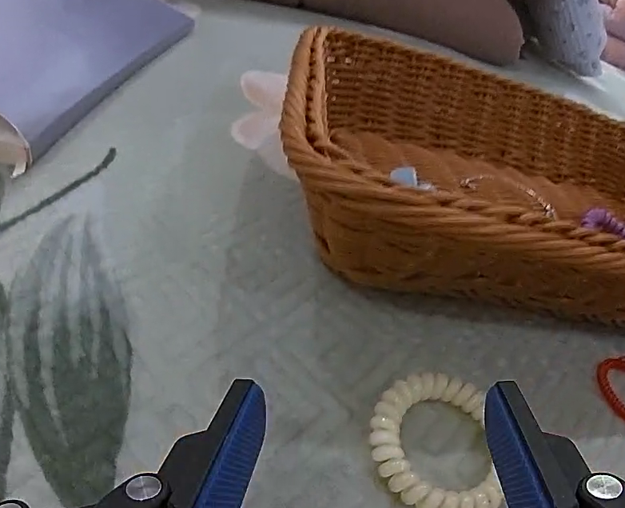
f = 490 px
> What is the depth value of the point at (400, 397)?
16.2 cm
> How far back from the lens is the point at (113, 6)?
34.5 cm
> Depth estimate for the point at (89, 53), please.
28.7 cm
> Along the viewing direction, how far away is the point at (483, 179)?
28.1 cm
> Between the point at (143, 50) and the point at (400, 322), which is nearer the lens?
the point at (400, 322)
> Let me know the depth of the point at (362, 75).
28.8 cm
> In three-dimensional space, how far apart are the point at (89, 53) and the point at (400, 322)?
26.2 cm
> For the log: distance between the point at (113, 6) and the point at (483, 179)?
31.7 cm
